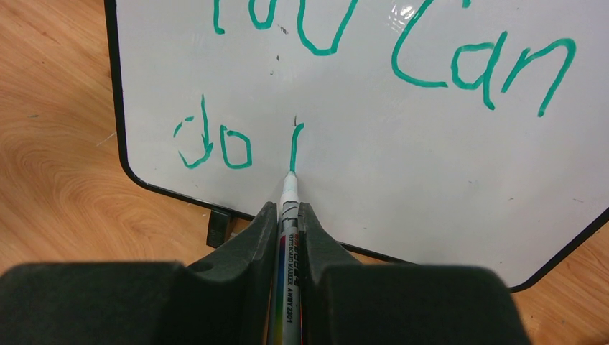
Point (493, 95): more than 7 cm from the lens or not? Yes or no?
Yes
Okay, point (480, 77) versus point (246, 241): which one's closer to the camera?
Point (246, 241) is the nearer one.
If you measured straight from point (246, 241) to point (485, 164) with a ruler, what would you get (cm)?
roughly 15.9 cm
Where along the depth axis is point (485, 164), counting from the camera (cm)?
Around 18.6 cm.
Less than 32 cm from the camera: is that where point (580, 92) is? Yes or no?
Yes
